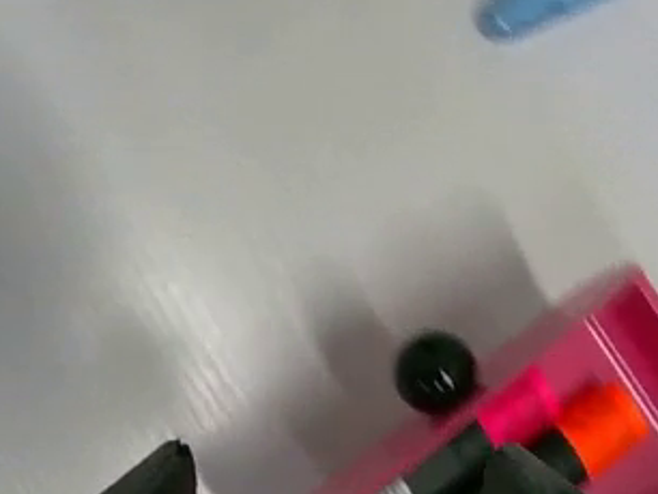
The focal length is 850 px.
point (x=476, y=419) or point (x=224, y=168) nearer to camera
Point (x=476, y=419).

What's the z-distance of point (x=355, y=349) from the camera?
14 inches.

distance from camera to point (x=104, y=411)?
13 inches.

